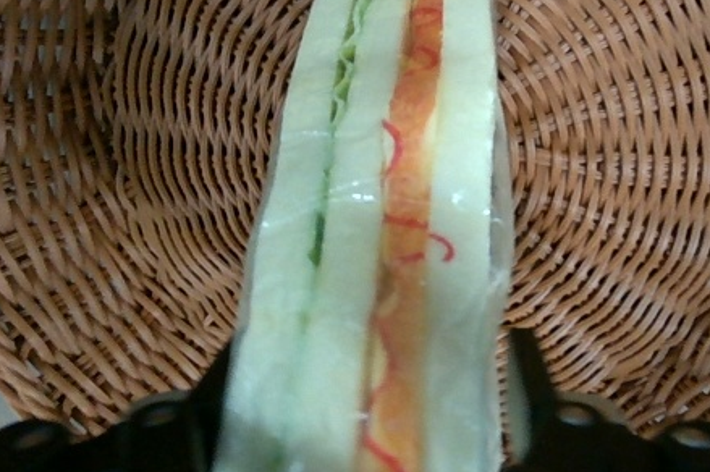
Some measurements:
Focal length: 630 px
Per the end effector's camera, does it need to go up or down to point at the sandwich at pixel x=384, y=240? Answer: Up
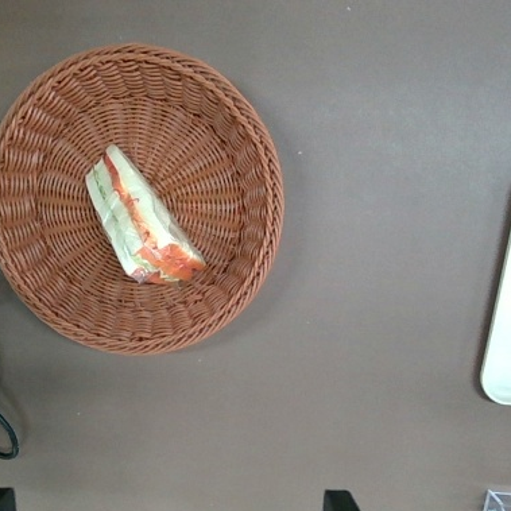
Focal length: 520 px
Per the end effector's camera, does it need to go up or down to point at the sandwich at pixel x=139, y=220? Answer: Up
